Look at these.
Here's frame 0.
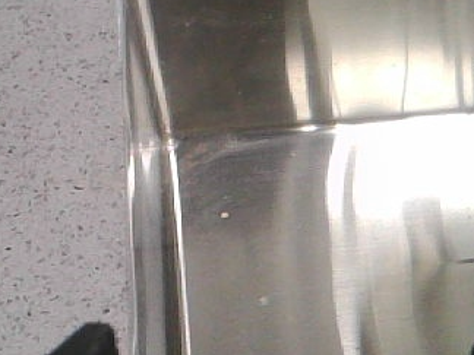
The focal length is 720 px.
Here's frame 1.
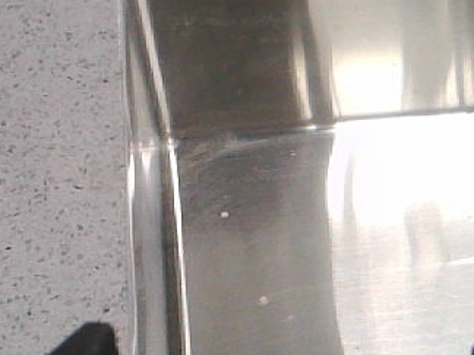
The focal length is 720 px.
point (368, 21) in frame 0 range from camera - 48.8 centimeters
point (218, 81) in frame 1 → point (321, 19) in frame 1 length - 8.8 centimeters
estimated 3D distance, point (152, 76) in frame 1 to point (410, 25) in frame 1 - 18.3 centimeters
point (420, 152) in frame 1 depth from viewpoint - 42.6 centimeters
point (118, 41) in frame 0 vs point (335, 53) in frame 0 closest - point (118, 41) in frame 0
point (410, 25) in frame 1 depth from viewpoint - 50.1 centimeters
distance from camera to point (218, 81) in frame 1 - 52.3 centimeters
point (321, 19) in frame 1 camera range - 48.5 centimeters
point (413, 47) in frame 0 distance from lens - 51.4 centimeters
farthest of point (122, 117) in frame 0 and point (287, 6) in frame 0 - point (287, 6) in frame 0
